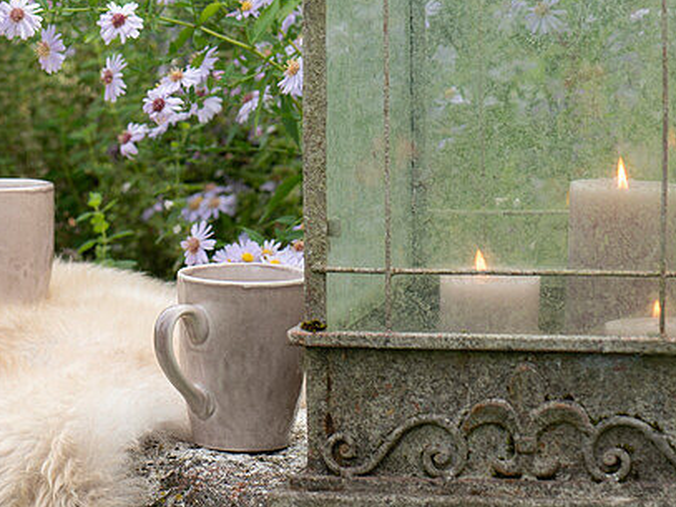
Question: What depth would a depth sensor at the camera report for the decorative metal scroll @ (532, 446)? (Unit: cm) Format: JSON
Answer: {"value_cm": 140}

Question: Guess how far the lit pillar candle @ (620, 245) is from the lens. (Unit: cm) Format: JSON
Answer: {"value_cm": 140}

Question: From where this photo was taken, how far away is the ceramic mug @ (235, 353)? (Unit: cm) Format: JSON
Answer: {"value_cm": 151}

Question: How far would I have to move to get from the point at (588, 98) to the ceramic mug @ (235, 353) in a straight line? (Unit: cm) Format: JSON
Answer: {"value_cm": 27}

Question: What's the distance from my viewpoint to the glass panel @ (524, 44)? (Unit: cm) Format: JSON
Answer: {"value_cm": 143}

Question: Roughly how far is the glass panel @ (524, 44) from the lit pillar candle @ (620, 245) in the actual scene? (Unit: cm) Format: JSON
Answer: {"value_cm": 12}

Question: please estimate depth for the point at (459, 60)
(Unit: cm) Format: JSON
Answer: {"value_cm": 144}

Question: How far does the point at (588, 98) lie from the point of view of this shot? (Unit: cm) Format: JSON
Answer: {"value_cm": 141}

